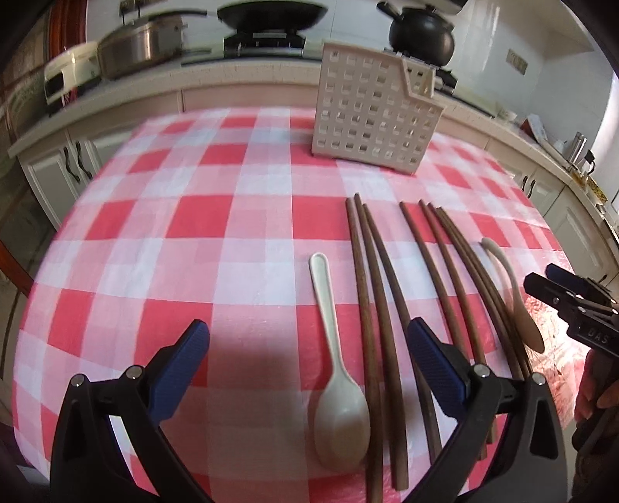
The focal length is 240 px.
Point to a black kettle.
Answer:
(421, 35)

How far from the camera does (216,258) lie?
17.4 centimetres

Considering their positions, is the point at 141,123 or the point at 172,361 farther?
the point at 141,123

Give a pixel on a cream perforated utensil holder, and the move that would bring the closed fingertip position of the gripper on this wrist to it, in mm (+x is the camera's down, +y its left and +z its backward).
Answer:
(371,112), offset (-193, -70, -96)

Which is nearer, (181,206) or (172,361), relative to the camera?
(172,361)

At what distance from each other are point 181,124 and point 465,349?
49.9 centimetres

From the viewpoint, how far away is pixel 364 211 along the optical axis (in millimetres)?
225

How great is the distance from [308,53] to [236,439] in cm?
72.9

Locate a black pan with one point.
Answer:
(270, 15)

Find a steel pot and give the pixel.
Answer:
(139, 46)

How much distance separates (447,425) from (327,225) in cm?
18.9

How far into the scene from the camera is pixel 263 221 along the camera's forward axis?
0.20 m

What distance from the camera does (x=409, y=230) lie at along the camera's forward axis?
21.8 cm

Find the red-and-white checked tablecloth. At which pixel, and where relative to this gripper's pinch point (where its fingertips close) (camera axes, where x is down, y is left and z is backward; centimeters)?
(193, 231), offset (-5.4, 9.9, -5.7)

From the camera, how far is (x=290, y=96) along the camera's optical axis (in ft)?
1.25

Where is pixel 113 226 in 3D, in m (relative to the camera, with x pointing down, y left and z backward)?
(-0.029, 0.197, -0.181)

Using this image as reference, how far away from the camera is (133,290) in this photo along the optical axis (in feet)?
0.48

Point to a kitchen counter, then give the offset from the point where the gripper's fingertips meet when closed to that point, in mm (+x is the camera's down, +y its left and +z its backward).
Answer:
[231,81], offset (-347, 138, -200)

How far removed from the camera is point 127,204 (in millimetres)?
201

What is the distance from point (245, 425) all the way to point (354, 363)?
0.252 feet

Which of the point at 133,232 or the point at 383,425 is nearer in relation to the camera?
the point at 383,425

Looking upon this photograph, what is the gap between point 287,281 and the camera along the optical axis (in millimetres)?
169

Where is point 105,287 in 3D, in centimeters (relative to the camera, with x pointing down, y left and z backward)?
(2.7, 16.7, -14.2)
